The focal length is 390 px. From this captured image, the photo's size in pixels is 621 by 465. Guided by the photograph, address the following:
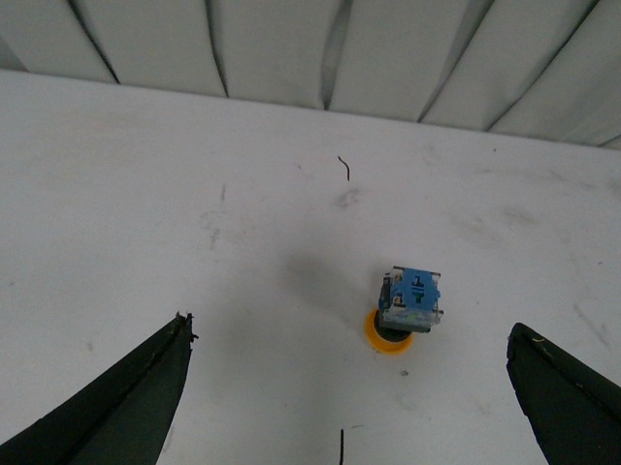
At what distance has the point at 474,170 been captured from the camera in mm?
420

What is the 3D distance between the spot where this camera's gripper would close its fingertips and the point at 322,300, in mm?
214

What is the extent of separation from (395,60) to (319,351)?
27.6 centimetres

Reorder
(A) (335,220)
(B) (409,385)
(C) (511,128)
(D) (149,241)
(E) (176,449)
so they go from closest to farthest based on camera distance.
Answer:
1. (E) (176,449)
2. (B) (409,385)
3. (D) (149,241)
4. (A) (335,220)
5. (C) (511,128)

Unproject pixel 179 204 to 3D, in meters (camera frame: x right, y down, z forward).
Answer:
(-0.120, -0.031, 0.354)

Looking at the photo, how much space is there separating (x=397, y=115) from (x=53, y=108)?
14.71 inches

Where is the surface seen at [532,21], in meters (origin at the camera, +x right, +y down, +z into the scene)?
(0.188, -0.184, 0.325)

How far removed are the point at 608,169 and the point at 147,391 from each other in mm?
540

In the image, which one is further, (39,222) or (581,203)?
(581,203)

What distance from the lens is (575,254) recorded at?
370 millimetres

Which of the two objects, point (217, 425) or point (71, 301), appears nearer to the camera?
point (217, 425)

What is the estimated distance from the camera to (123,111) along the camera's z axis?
414 mm

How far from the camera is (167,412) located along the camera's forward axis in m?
0.09

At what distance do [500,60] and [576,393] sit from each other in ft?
1.21

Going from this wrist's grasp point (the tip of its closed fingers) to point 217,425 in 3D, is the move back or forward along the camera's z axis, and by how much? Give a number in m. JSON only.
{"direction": "forward", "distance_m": 0.153}

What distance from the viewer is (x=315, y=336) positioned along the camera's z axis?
0.30 metres

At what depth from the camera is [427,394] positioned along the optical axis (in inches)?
11.04

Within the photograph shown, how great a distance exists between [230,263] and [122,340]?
0.322ft

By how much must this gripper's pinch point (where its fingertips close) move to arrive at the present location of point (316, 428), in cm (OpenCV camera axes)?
(-0.5, 10.7, 15.9)

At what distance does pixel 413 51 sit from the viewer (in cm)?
35.7

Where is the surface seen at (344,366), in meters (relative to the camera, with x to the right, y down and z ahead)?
(0.025, 0.095, 0.286)

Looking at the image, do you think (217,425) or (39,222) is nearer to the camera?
(217,425)

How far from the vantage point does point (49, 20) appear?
36.3 cm

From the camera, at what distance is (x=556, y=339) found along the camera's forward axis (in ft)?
1.04

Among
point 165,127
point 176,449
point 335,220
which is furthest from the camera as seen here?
point 165,127

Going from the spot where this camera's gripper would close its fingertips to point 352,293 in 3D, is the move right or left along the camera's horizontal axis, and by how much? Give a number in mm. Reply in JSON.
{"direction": "right", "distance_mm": 26}

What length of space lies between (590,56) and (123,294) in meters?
0.45
